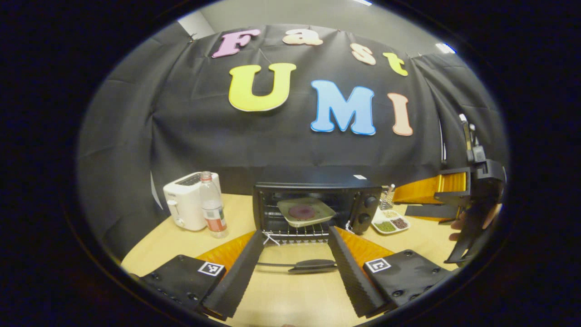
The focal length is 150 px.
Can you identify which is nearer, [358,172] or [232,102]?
[232,102]

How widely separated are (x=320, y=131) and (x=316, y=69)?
39.7cm

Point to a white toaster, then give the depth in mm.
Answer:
(183, 206), 331 mm

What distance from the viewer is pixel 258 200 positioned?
1.189ft

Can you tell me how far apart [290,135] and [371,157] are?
1.462 feet

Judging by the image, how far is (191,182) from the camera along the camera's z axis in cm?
39.7

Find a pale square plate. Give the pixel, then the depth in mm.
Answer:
(305, 211), 421 mm

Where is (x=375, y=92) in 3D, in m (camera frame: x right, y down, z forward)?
(0.486, -0.488, 0.624)

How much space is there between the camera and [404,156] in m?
0.700

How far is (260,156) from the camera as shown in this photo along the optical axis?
0.670 meters

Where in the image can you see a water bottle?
[213, 211]

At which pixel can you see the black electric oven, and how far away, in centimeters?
(317,182), 38.2 centimeters

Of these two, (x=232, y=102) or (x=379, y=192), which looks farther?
(x=232, y=102)

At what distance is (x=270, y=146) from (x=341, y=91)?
48.9 centimetres

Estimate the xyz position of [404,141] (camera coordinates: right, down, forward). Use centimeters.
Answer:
(70.0, -17.7, 68.0)

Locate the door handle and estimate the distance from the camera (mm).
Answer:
(313, 265), 253 mm

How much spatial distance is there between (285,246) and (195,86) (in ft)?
3.095

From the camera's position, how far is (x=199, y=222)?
0.379 meters

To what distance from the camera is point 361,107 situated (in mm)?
638

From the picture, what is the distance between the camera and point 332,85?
0.615 metres

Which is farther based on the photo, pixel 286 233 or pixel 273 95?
pixel 273 95

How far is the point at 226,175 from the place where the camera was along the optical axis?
2.235 feet
